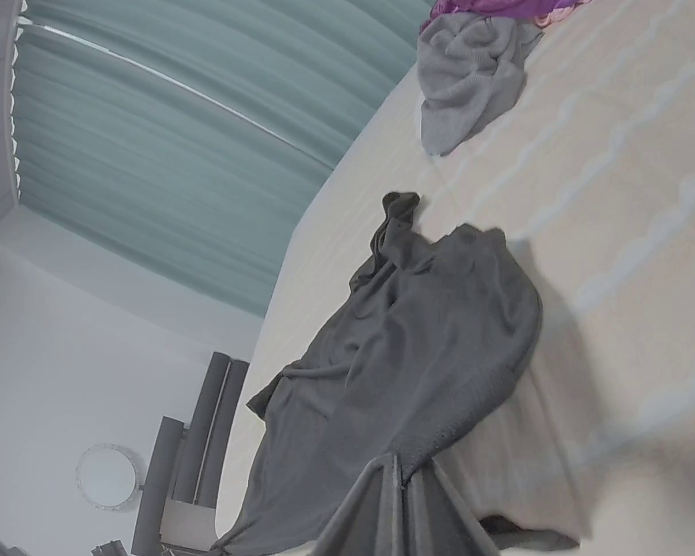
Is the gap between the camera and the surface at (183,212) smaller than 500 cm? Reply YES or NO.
YES

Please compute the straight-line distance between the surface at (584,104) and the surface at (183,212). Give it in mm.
2342 mm

